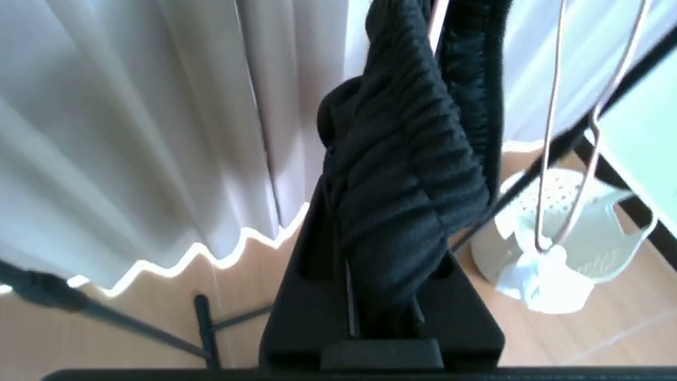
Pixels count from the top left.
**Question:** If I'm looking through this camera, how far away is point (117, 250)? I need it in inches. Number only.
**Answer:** 43.5

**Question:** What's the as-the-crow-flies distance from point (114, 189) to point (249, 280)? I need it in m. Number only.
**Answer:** 0.553

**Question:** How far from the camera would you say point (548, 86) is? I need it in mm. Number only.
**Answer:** 1179

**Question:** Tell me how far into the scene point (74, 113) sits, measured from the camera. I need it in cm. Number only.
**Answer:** 65.6

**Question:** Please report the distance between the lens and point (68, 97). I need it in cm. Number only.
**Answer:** 62.6

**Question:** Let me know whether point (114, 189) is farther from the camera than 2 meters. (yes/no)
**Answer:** No.

